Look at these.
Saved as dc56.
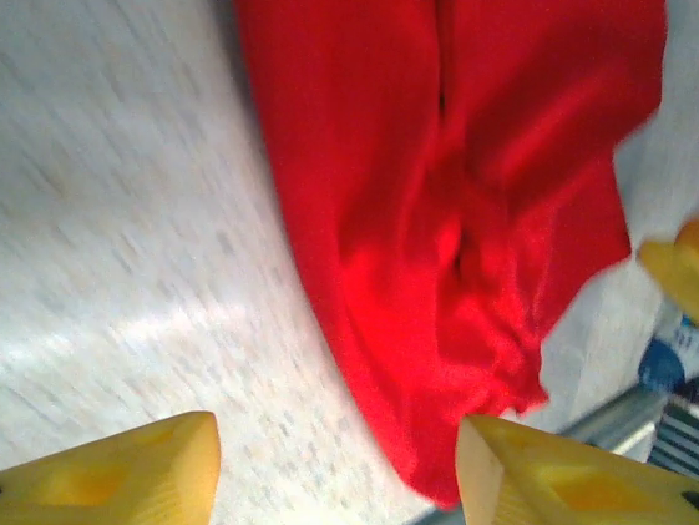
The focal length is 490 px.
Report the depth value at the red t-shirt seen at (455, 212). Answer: I'd say 19.5 cm.
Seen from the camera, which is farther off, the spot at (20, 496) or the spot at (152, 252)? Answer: Probably the spot at (152, 252).
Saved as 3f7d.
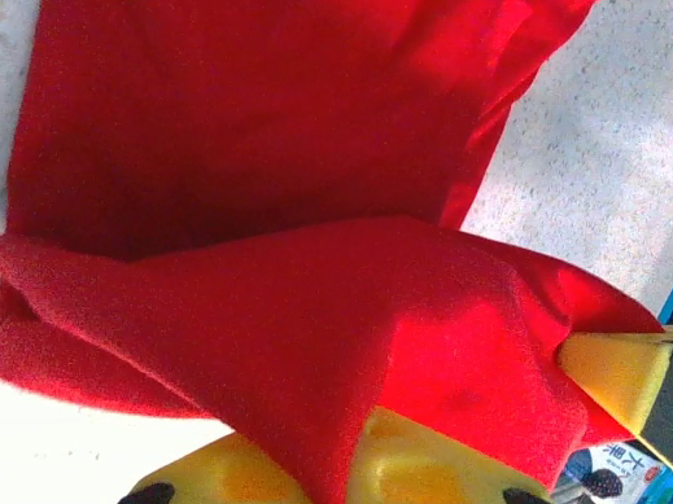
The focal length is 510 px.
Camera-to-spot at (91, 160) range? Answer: 17.1 cm or so.
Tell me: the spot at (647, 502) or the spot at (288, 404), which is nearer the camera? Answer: The spot at (288, 404) is the nearer one.
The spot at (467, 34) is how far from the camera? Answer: I'd estimate 23.2 cm.
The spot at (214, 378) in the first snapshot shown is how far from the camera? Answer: The spot at (214, 378) in the first snapshot shown sits about 16.5 cm away.
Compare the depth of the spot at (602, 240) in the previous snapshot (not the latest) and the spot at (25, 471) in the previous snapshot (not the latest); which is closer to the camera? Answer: The nearer one is the spot at (25, 471) in the previous snapshot (not the latest).
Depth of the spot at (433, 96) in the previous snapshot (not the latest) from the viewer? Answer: It's 16.7 cm away.
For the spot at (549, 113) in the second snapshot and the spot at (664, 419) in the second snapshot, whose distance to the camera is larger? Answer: Farther: the spot at (549, 113) in the second snapshot
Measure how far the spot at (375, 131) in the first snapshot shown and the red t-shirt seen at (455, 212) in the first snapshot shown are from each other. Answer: Somewhere around 5.3 cm.
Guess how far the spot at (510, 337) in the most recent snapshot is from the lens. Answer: Around 16.2 cm.
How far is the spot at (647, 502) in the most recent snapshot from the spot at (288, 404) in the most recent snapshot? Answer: Just about 61.8 cm.
